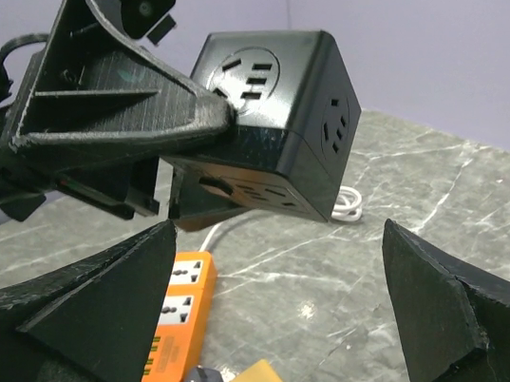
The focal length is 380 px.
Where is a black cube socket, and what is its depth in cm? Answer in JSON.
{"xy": [280, 161], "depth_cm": 12.4}
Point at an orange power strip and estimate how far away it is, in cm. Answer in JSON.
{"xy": [183, 317], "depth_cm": 36.6}
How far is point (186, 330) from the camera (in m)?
0.35
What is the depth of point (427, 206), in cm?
51.3
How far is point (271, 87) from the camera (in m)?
0.14
